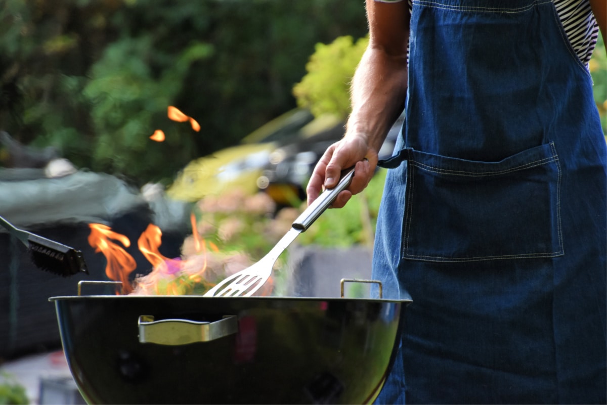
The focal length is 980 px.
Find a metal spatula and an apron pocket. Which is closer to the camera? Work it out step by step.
Metal spatula: at (267, 262), depth ≈ 154.5 cm
Apron pocket: at (482, 207), depth ≈ 171.0 cm
Compare the depths: 154.5 < 171.0
Closer: metal spatula
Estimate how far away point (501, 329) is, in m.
1.691
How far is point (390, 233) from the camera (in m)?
1.809
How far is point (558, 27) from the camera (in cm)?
172.4
